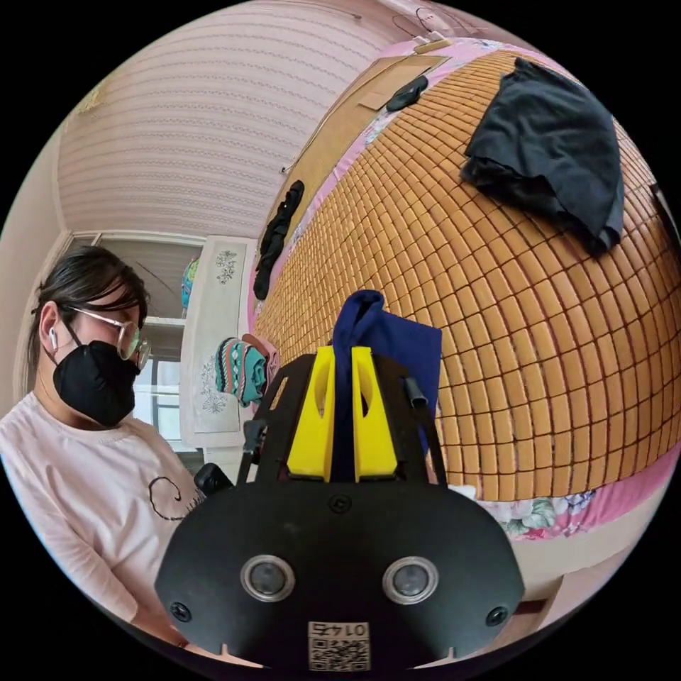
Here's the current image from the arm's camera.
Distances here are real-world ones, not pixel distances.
The spot at [267, 185] and the spot at [184, 400] sit about 176 cm from each other.
Of the two, the spot at [267, 185] and the spot at [482, 430], the farther is the spot at [267, 185].
The real-world distance between the spot at [482, 430] and the spot at [478, 286] is approximately 18 cm.
Between the spot at [478, 286] and the spot at [317, 250], the one lying at greater depth is the spot at [317, 250].
